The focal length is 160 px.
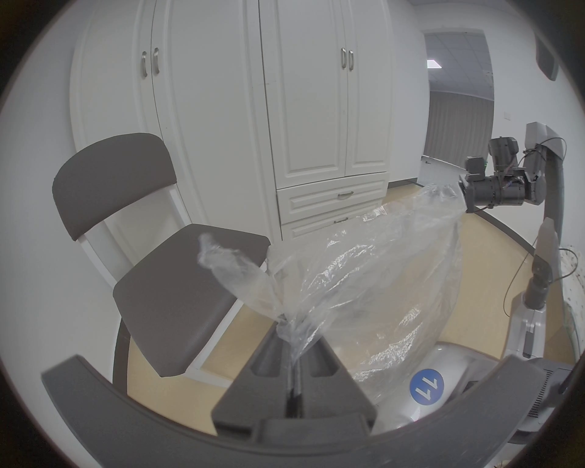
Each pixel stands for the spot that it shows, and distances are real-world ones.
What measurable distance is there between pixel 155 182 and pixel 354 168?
91.5cm

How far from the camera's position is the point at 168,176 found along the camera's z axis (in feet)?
1.406

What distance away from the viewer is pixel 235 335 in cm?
59.5

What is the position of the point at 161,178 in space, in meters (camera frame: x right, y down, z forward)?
(-0.423, -0.184, 0.405)

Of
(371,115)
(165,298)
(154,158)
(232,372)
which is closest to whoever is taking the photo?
(165,298)

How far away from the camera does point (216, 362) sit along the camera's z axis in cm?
49.4

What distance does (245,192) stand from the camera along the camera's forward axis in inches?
25.67

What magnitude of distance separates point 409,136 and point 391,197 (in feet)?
3.028

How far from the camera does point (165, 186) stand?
435mm

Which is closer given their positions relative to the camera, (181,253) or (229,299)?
(229,299)

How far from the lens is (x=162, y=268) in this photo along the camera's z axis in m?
0.339

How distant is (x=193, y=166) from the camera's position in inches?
19.96

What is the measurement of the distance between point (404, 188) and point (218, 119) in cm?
235.0

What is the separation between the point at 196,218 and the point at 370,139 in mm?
976

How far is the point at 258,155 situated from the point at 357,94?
0.585 metres

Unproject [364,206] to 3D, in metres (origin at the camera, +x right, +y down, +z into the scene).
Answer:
(0.487, -0.190, 1.004)

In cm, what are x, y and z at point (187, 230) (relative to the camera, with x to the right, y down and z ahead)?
(-36.6, -1.6, 49.0)

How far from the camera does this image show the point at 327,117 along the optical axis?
0.605m

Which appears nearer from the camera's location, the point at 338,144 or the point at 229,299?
the point at 229,299

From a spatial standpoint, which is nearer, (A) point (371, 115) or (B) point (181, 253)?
(B) point (181, 253)

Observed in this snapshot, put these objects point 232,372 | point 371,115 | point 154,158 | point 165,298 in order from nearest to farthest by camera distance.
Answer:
point 165,298 → point 154,158 → point 232,372 → point 371,115

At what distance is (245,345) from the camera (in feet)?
1.831

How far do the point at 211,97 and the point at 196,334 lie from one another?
68.2cm
